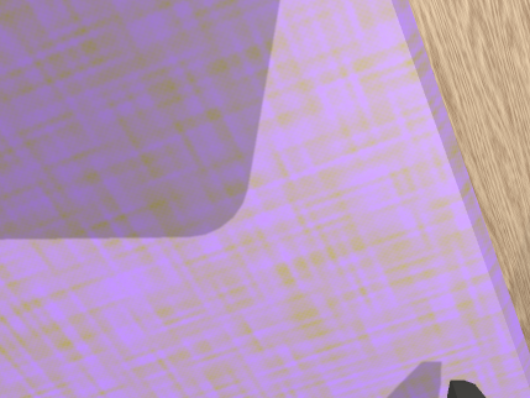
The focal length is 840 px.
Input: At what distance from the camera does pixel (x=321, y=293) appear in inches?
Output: 5.0 inches.
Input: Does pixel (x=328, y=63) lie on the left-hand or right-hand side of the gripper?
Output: Right.
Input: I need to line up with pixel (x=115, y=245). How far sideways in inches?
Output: 0.3 inches to the left.
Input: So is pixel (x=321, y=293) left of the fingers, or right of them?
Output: Right.
